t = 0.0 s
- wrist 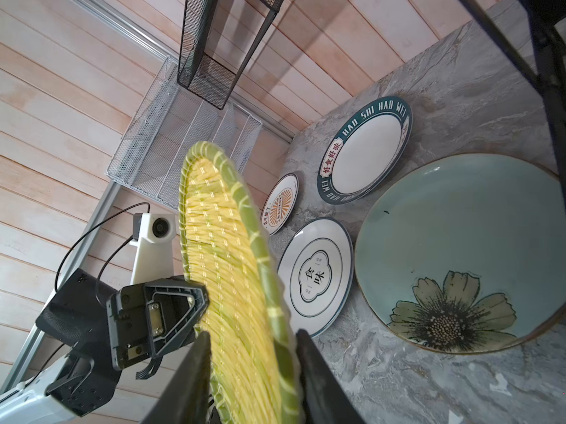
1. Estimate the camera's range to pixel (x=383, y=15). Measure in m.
Close to 0.446 m.
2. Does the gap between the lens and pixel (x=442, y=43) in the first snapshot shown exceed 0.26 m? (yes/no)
Yes
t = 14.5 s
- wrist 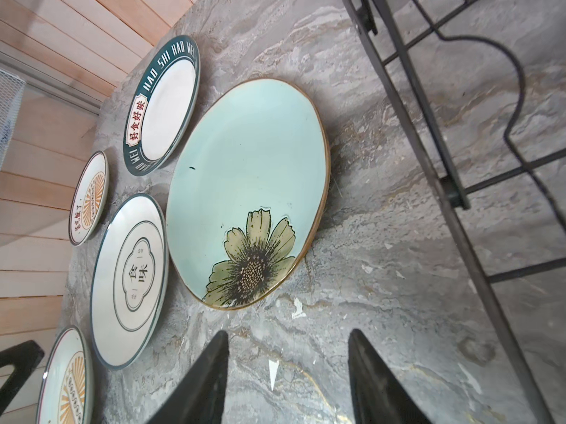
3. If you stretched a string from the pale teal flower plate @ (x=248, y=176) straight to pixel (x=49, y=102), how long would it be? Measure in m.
0.675 m or so.
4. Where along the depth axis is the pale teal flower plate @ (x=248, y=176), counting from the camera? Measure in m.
About 0.232 m from the camera.
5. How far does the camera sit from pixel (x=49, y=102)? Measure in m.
0.583 m from the camera.
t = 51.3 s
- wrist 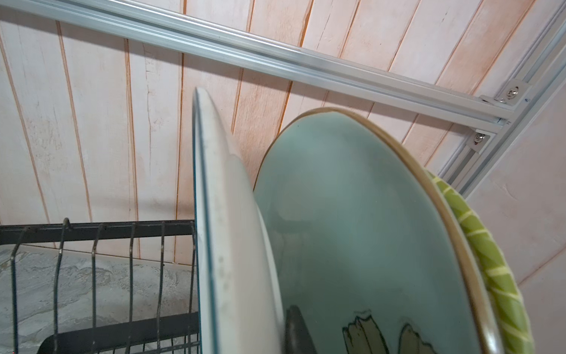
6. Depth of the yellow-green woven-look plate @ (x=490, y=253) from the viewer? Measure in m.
0.108 m from the camera.
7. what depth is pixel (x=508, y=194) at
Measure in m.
Somewhere near 0.350 m.
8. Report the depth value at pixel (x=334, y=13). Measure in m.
It's 0.295 m away.
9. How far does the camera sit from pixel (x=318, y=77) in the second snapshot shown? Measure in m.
0.209 m.
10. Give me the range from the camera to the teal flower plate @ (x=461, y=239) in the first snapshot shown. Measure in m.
It's roughly 0.278 m from the lens.
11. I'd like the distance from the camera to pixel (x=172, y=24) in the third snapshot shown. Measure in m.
It's 0.249 m away.
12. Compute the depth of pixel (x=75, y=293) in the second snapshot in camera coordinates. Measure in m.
About 0.462 m from the camera.
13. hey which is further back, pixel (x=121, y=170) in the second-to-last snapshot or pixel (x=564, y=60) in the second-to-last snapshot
Pixel (x=121, y=170) in the second-to-last snapshot is the farther one.
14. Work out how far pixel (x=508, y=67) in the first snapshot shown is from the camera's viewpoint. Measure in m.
0.314 m, roughly.
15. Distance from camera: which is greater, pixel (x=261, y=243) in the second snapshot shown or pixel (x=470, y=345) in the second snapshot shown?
My answer is pixel (x=261, y=243) in the second snapshot shown.
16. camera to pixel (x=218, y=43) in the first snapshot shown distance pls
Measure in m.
The camera is 0.611 m from pixel (x=218, y=43) in the first snapshot shown.
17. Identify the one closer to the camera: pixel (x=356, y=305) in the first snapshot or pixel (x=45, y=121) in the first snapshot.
Closer: pixel (x=356, y=305) in the first snapshot
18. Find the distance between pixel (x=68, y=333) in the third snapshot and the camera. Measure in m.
0.279 m from the camera.
